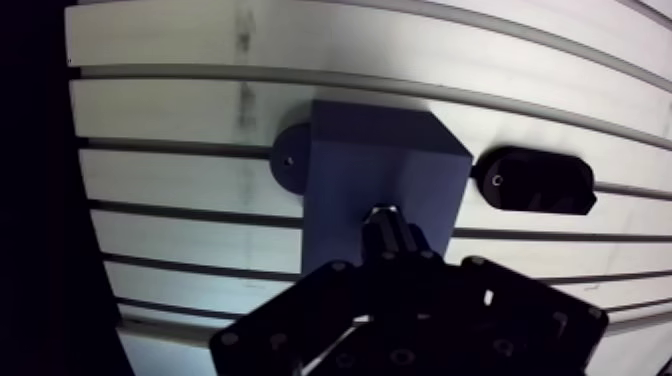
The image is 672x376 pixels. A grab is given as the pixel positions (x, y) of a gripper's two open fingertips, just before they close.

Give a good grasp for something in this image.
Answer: [[522, 219], [535, 141]]

